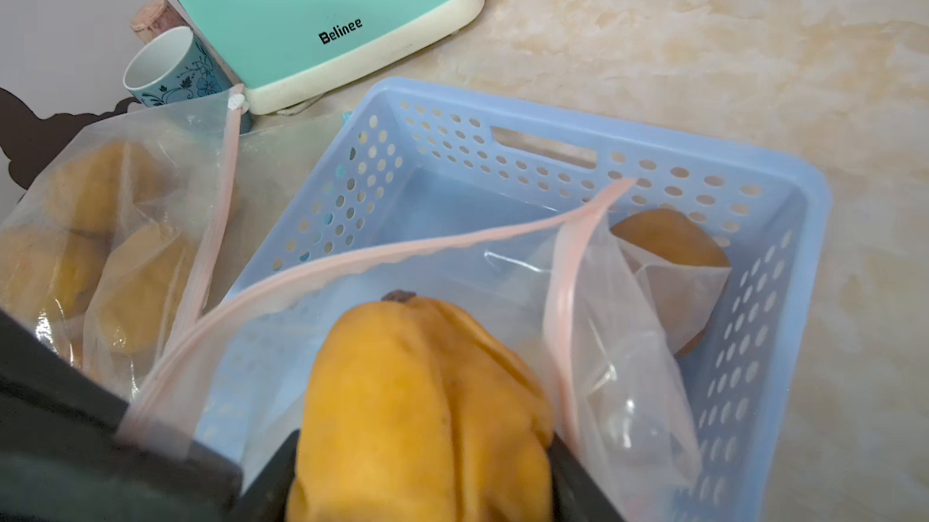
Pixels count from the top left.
Input: Is the basket seen at [808, 227] left or right of the gripper, and by how much?
(1) left: 155 mm
(2) right: 155 mm
Output: (2)
Input: Distance the end effector must still advance to draw even with the basket seen at [808, 227]?
(1) 146 mm
(2) 45 mm
(3) 263 mm
(4) 81 mm
Output: (4)
